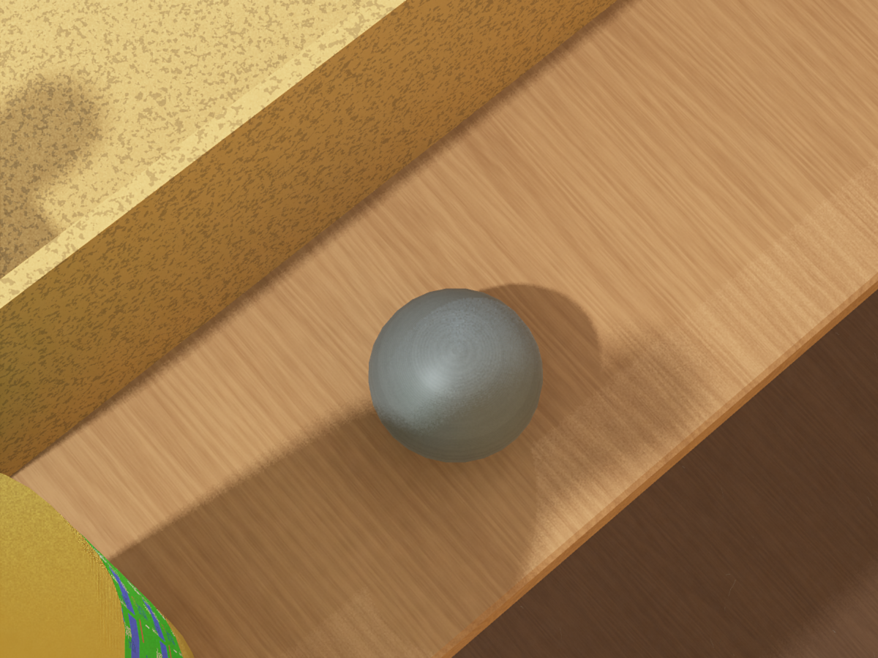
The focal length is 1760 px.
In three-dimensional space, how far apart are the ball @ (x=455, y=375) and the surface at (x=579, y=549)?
about 70.3 centimetres
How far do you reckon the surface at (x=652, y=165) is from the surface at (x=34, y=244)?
about 21.9 centimetres
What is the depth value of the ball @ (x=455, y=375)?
about 54.2 centimetres
